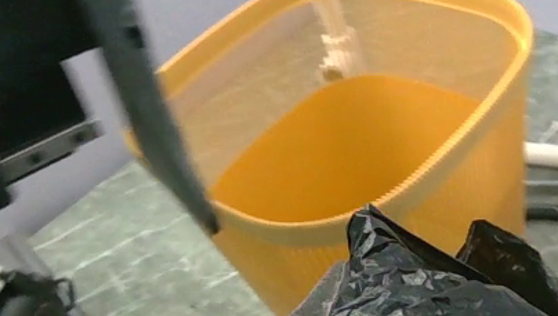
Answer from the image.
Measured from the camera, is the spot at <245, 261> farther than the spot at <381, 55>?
no
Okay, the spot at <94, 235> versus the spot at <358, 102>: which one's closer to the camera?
the spot at <358, 102>
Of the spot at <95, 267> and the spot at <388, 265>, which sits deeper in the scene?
the spot at <95, 267>
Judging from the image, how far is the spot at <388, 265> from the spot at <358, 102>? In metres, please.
around 0.455 m
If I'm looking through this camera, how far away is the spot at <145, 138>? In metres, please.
around 0.255 m
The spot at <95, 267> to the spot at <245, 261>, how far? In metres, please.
around 0.476 m
